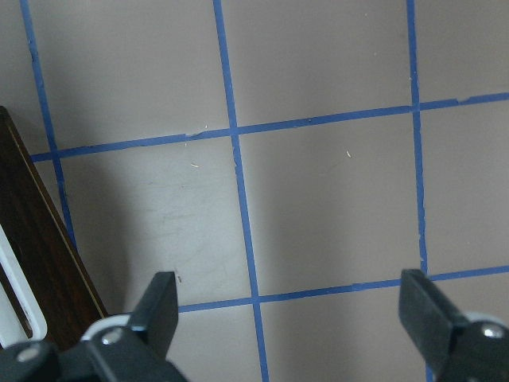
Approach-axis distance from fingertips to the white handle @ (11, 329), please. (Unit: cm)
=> Estimated 15 centimeters.
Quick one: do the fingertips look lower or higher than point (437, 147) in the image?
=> The fingertips are lower in the image.
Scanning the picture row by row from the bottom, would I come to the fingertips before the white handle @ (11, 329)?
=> No.
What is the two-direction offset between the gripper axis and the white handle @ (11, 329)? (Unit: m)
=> It's 0.24 meters to the left and 0.12 meters down in the gripper's frame.
